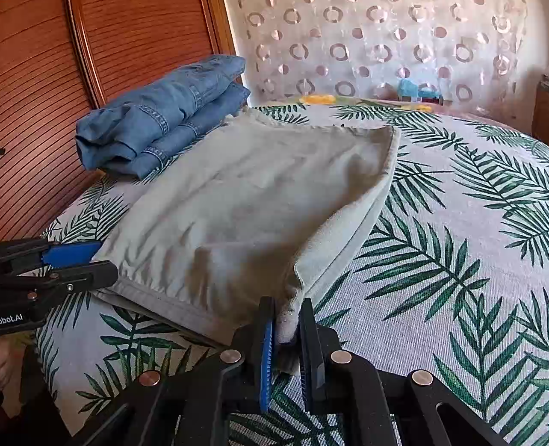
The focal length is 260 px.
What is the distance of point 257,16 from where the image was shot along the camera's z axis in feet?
6.36

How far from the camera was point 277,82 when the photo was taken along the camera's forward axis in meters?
2.30

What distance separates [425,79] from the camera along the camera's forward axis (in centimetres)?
173.0

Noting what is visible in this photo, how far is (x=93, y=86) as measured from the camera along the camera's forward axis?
0.74 metres

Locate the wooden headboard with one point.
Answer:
[74,55]

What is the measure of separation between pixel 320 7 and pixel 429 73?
3.208 feet

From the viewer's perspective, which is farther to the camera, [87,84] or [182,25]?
[182,25]

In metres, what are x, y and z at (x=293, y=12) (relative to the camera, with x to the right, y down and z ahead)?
(0.136, -1.714, 1.809)

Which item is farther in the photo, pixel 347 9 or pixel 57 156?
pixel 347 9

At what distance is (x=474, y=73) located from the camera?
4.810 ft

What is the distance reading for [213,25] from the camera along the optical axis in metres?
1.23

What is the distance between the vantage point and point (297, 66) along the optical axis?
2.13 m

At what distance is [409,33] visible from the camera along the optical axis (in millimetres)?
1562

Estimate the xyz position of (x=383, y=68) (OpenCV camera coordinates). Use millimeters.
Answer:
(823, -1222, 1844)

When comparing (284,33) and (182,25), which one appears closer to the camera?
(182,25)

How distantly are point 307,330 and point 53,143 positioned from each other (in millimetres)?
944

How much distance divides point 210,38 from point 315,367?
5.246 feet

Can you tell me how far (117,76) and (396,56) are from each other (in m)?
1.89
